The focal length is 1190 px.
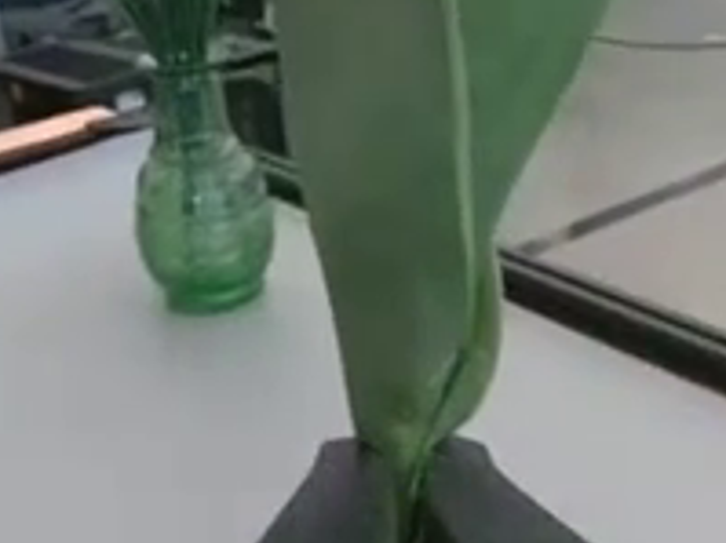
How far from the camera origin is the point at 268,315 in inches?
24.16

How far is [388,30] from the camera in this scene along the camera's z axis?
96 millimetres

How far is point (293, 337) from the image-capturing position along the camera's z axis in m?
0.592

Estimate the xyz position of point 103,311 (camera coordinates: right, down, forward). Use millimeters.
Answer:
(-140, 22, 629)

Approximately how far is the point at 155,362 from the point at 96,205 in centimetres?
22.2

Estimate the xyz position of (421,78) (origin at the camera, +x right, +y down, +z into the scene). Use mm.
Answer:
(5, -16, 96)

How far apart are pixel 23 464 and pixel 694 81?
342.0 cm

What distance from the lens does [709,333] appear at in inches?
20.82

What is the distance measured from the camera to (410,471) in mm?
98

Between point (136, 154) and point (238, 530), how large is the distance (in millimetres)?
450

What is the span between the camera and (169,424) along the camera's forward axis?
524 mm

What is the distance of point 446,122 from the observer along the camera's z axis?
0.318 feet

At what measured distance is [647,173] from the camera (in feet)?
9.880

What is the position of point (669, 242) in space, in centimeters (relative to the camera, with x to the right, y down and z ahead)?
(66.8, -6.3, 262.2)

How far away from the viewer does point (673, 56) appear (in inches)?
153.72

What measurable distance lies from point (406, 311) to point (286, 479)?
390mm
